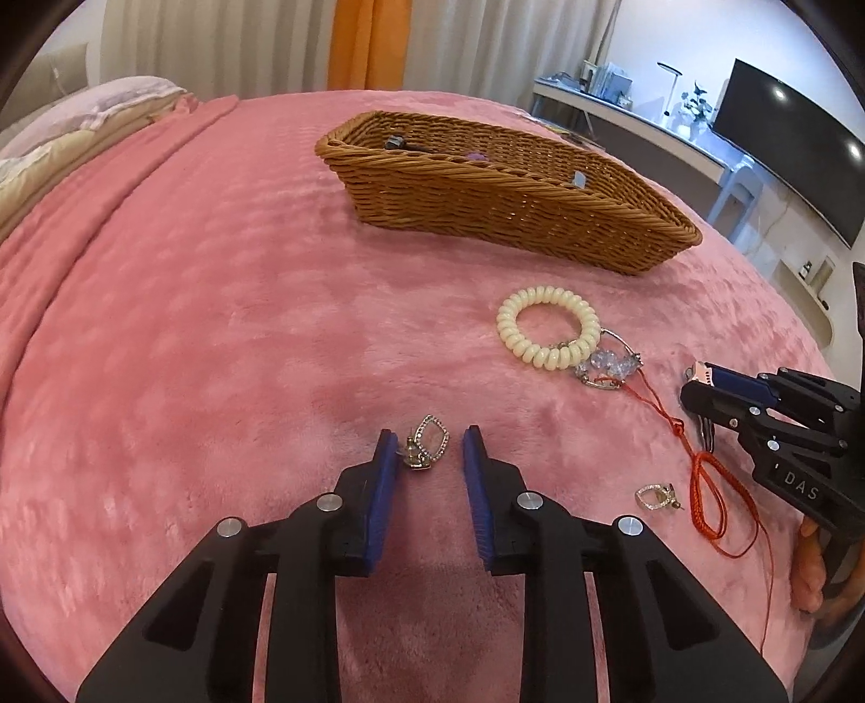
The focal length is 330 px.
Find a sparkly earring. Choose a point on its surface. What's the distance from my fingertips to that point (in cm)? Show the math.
Where the fingertips would meet: pixel (431, 444), depth ≈ 13.1 cm
Sparkly earring: pixel (424, 444), depth ≈ 11.9 cm
Ahead = object depth − fingertip depth = 11.9 − 13.1 = -1.2 cm
Right of the fingertips ≈ -0.3 cm
Down from the fingertips ≈ -0.3 cm
Straight-line distance = √(ahead² + right² + down²) = √((-1.2)² + (-0.3)² + (-0.3)²) = 1.3 cm
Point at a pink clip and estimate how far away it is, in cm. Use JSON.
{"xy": [703, 373], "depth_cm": 15.0}
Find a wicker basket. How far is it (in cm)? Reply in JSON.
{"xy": [502, 209], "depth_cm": 19.3}
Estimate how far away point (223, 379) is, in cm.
12.1
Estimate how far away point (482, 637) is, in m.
0.08
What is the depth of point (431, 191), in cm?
18.0
